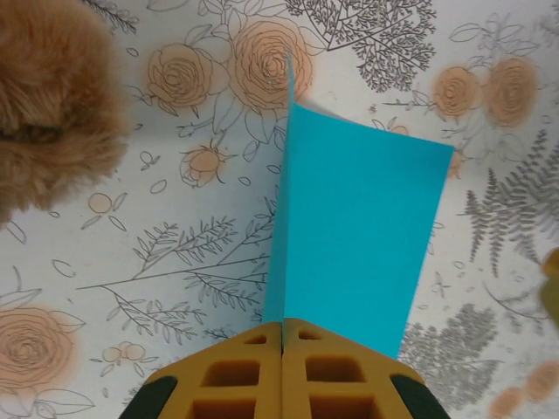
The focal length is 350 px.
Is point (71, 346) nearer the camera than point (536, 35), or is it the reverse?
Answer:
point (71, 346)
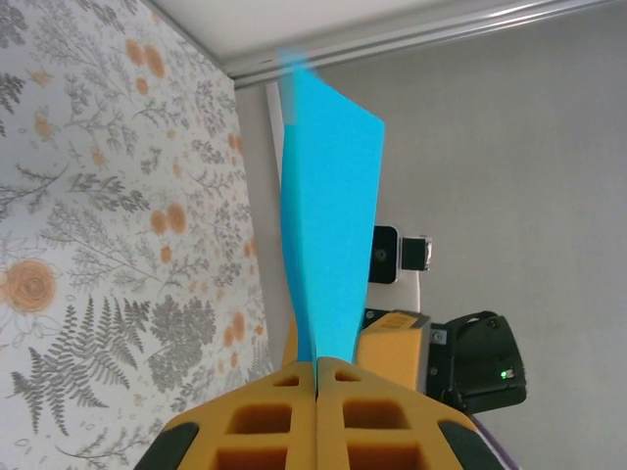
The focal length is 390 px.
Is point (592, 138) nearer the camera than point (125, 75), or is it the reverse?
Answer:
point (125, 75)
